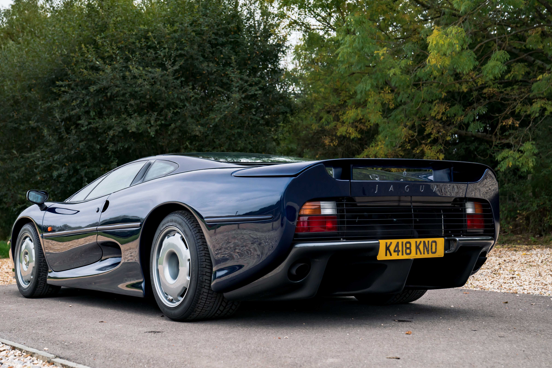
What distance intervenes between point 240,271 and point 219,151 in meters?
12.0

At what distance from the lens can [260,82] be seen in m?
15.6

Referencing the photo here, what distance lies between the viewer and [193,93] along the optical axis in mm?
14433

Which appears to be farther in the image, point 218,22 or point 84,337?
point 218,22

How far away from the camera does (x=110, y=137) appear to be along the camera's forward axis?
1392cm

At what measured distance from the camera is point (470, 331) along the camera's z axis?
149 inches

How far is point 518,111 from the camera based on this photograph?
14210mm

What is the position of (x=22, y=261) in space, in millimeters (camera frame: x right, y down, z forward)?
(-2517, 769, 5989)

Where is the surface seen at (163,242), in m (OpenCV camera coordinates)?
(-0.79, 0.41, 4.24)

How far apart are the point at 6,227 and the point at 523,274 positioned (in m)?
15.7

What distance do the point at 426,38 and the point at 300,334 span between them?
1068 cm

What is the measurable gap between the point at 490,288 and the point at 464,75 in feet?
28.5

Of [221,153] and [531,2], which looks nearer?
[221,153]

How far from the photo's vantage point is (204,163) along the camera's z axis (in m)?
4.33

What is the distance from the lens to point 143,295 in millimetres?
4348

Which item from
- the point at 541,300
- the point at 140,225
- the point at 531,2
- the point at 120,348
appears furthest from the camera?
the point at 531,2

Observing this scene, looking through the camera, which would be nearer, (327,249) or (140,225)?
(327,249)

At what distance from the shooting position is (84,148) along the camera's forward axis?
14.2 metres

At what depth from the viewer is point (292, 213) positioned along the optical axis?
356 centimetres

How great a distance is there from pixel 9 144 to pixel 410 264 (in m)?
13.9

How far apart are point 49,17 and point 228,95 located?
21.1 feet

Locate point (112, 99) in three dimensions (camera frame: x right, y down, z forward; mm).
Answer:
(-3933, -2025, 14447)

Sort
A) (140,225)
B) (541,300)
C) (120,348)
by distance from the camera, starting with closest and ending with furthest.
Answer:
(120,348)
(140,225)
(541,300)
